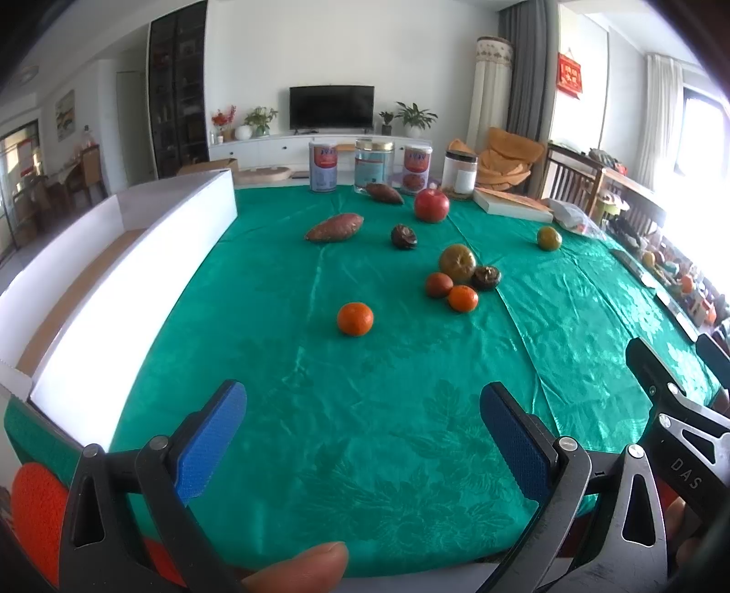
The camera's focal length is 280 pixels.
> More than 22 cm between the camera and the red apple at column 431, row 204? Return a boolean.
true
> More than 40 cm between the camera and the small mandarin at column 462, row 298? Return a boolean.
false
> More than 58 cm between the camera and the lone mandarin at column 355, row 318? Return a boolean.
false
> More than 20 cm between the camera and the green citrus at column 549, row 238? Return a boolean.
true
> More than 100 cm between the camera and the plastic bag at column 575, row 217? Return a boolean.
false
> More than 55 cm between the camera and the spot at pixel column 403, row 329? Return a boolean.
false
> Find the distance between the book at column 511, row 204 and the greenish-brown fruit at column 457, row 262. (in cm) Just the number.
39.9
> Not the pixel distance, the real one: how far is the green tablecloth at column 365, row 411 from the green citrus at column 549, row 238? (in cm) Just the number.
48.3
